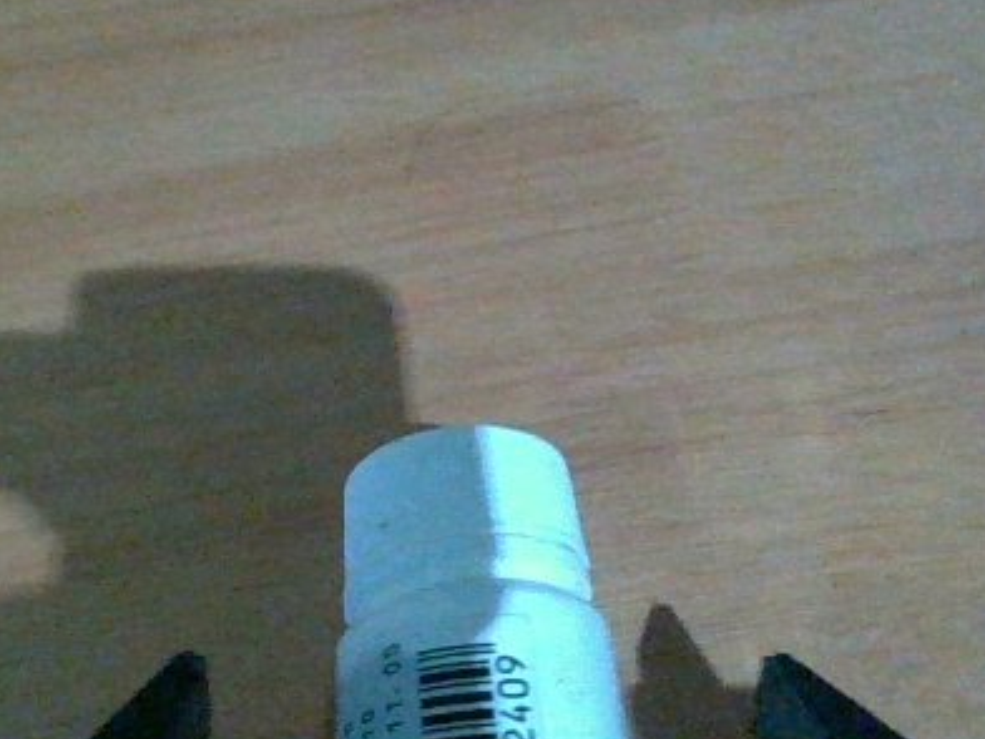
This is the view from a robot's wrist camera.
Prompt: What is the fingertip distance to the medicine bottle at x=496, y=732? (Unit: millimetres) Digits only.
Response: 8

